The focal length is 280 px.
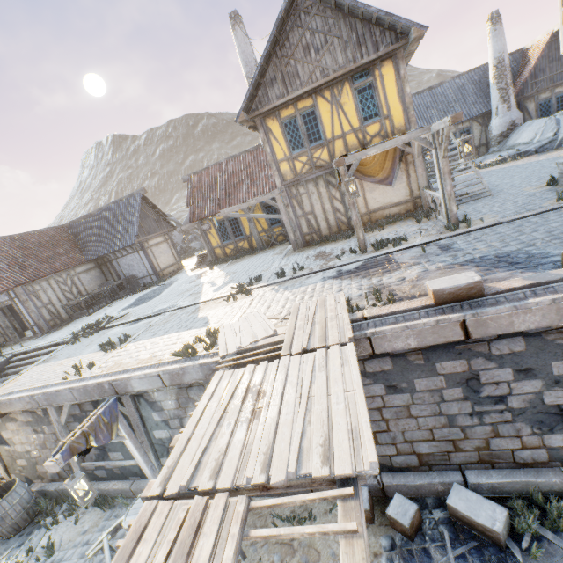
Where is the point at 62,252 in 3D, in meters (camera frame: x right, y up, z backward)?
(-14.44, 1.88, -18.52)

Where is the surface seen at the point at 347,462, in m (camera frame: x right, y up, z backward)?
(0.61, -1.65, -2.57)

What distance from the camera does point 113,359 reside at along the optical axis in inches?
320

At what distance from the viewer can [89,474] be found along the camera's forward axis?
8.01 metres

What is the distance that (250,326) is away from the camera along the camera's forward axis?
6.49 meters

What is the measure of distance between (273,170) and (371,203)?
455 cm

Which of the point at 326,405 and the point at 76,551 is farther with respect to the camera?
the point at 76,551

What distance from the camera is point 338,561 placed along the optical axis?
4.80 meters

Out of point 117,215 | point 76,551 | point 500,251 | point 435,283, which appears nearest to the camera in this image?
point 435,283

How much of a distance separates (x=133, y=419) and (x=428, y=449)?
6.59 m

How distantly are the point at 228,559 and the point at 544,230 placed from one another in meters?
8.17

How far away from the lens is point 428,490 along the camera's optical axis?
5.14m

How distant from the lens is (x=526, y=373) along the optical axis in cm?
449

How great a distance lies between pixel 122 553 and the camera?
249cm

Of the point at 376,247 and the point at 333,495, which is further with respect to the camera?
the point at 376,247

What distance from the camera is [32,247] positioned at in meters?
17.7

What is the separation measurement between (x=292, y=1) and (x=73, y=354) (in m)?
14.7

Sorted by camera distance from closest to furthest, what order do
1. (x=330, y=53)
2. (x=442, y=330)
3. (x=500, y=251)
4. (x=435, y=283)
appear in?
(x=442, y=330) → (x=435, y=283) → (x=500, y=251) → (x=330, y=53)

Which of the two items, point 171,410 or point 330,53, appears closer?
point 171,410

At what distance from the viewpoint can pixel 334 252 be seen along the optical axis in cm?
1063

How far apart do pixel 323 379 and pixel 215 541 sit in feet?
6.47

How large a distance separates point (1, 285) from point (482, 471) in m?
20.6

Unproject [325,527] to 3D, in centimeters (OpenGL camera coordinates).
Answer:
(35, -193, -221)
